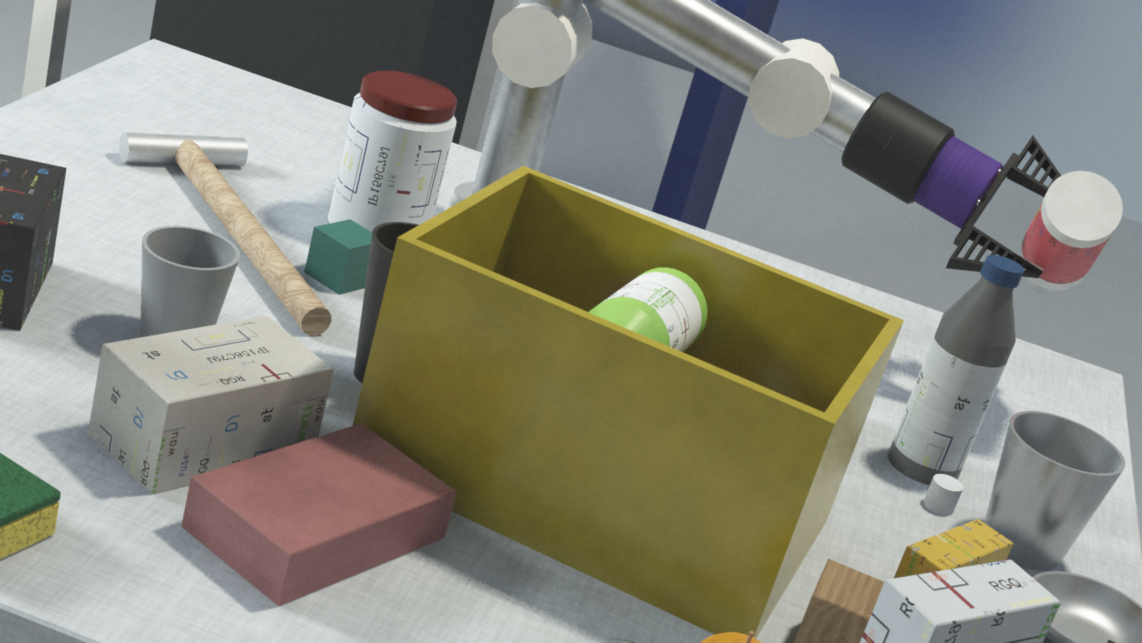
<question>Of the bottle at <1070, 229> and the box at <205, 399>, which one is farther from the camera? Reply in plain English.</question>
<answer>That would be the bottle.</answer>
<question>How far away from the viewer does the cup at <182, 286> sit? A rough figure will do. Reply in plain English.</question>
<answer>1194 millimetres.</answer>
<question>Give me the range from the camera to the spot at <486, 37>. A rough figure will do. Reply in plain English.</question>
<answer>Looks like 2827 millimetres.</answer>
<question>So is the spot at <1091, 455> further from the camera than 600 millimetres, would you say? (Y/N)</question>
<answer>Y</answer>
